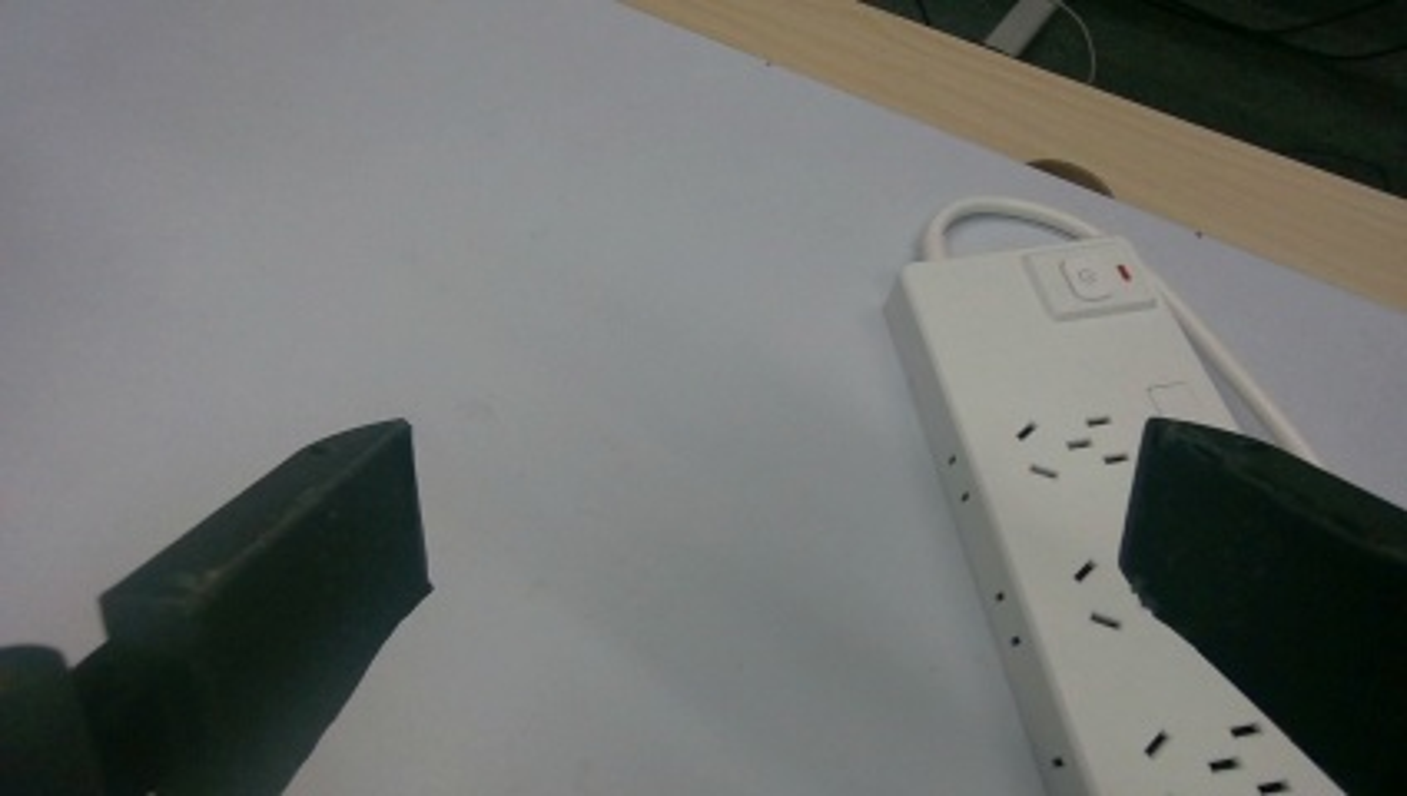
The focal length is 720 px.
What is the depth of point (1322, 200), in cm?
32.6
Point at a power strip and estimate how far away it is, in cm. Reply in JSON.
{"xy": [1046, 356], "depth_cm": 23.1}
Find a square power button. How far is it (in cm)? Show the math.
Pixel: (1093, 280)
Edges: (1037, 289), (1142, 271)
Size in the image = sqrt((1142 - 1037)^2 + (289 - 271)^2) = 107 px
Actual size: about 3.8 cm
Depth = focal length * actual size / size in the image = 720 * 3.8 / 107 = 25.6 cm
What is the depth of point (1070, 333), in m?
0.235
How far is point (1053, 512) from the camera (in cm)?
20.6
